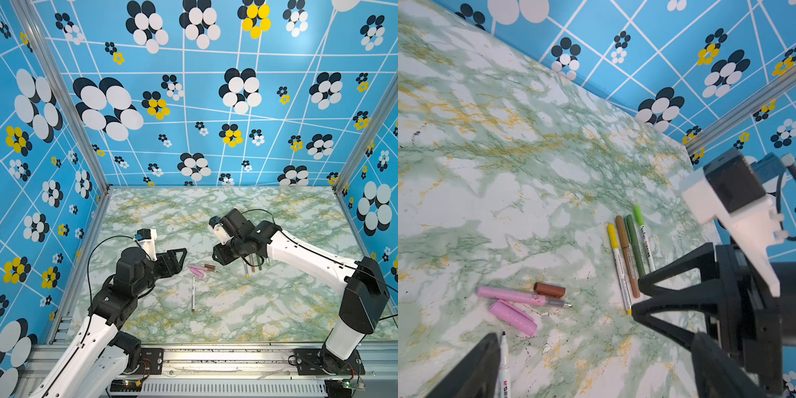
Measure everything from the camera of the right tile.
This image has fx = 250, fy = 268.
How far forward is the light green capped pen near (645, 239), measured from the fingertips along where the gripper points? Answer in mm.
Approximately 349 mm.

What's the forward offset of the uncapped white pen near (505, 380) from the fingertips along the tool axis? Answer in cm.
About 8.6 cm, forward only.

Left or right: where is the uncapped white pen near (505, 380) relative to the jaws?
For the uncapped white pen near (505, 380), it's left.

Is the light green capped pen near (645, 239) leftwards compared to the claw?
no

